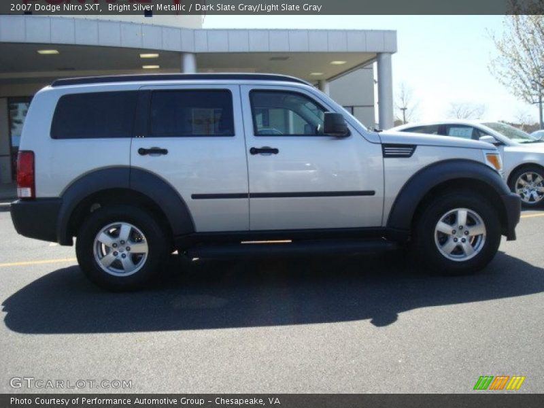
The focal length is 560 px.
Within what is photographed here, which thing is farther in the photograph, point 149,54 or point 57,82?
point 149,54

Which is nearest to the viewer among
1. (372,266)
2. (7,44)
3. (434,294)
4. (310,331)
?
(310,331)

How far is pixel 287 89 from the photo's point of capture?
575 centimetres

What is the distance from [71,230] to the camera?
5660 millimetres

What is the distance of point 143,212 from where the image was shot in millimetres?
5535

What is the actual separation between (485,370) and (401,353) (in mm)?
559

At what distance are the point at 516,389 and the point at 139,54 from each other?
1680 centimetres

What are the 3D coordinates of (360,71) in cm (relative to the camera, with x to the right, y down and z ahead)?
(425, -636, 2683)

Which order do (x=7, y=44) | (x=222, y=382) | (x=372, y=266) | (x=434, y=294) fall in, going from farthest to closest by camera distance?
1. (x=7, y=44)
2. (x=372, y=266)
3. (x=434, y=294)
4. (x=222, y=382)

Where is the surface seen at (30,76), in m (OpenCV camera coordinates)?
(-9.16, -4.84, 21.30)

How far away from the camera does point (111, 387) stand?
3.50 m

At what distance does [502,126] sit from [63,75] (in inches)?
680

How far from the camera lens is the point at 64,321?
15.8 feet

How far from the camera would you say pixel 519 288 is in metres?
5.32

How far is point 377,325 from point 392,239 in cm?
147

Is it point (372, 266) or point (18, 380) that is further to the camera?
point (372, 266)

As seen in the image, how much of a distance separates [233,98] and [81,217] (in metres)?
1.96

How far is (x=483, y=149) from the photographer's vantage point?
231 inches

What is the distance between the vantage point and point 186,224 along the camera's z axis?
5.52 m

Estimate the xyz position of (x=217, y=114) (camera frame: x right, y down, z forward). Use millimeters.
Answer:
(-544, -900, 5641)

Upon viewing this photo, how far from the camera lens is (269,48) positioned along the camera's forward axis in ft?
58.1

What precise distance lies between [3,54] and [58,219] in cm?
1395

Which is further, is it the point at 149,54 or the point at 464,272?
the point at 149,54
